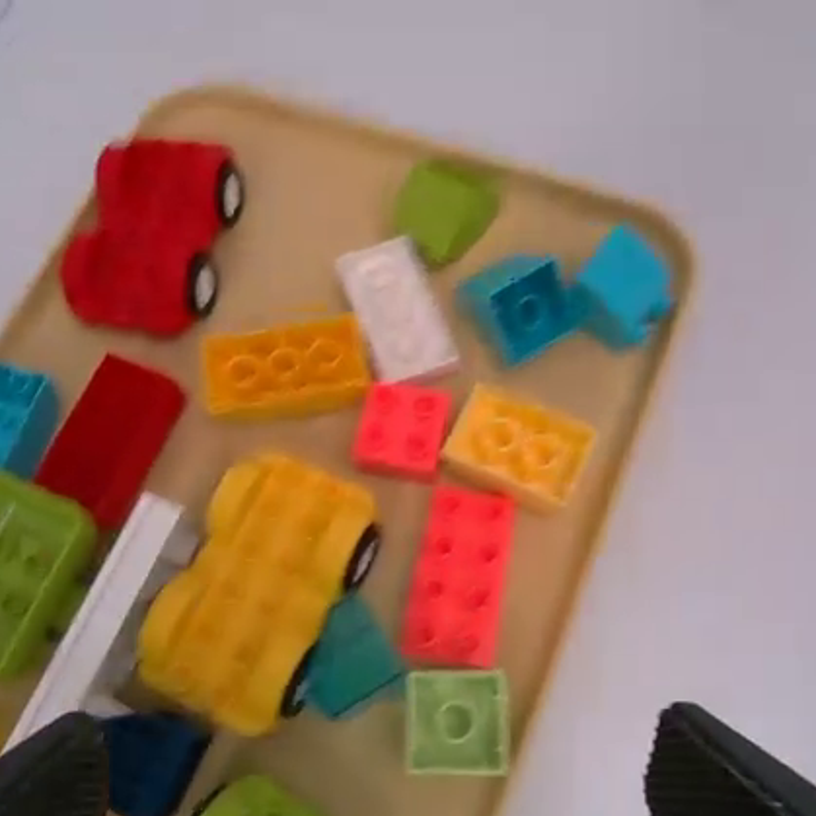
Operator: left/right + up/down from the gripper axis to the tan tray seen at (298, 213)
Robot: Left: 36mm, up: 27mm
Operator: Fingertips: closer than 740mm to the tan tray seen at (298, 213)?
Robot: Yep
